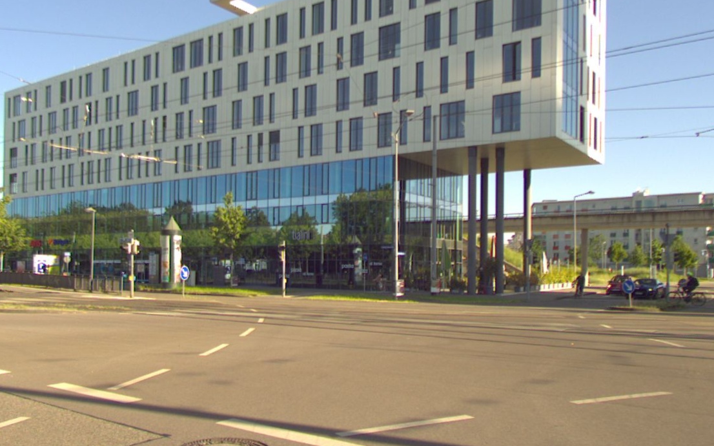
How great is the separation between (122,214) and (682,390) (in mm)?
69408

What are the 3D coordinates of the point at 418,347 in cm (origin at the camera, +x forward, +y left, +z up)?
(1204, -110, -224)

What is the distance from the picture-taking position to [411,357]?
1045 cm

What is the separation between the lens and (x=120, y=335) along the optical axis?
517 inches

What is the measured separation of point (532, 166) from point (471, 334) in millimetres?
45851

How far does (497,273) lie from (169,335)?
3834cm

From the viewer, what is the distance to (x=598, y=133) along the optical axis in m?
56.2

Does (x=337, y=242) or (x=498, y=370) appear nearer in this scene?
(x=498, y=370)

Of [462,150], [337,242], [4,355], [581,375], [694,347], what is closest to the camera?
[581,375]

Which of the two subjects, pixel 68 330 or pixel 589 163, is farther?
pixel 589 163

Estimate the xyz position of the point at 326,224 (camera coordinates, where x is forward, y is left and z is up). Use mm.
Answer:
(55347, 2645, -100)

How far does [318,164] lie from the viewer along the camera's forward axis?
184 feet

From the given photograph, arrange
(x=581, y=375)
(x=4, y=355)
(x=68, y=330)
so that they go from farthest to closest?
(x=68, y=330), (x=4, y=355), (x=581, y=375)

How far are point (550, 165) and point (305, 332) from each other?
47190 mm

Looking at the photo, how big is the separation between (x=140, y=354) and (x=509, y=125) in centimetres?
4169

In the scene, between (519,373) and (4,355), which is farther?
(4,355)

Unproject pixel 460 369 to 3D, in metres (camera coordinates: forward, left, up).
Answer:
(9.54, -1.48, -2.07)

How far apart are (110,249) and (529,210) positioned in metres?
45.0

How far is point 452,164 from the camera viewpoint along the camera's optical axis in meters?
56.6

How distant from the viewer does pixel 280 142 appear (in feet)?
192

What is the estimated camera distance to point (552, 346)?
41.7 ft

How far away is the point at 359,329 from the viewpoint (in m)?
15.2

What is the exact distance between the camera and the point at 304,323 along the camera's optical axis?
1642 cm
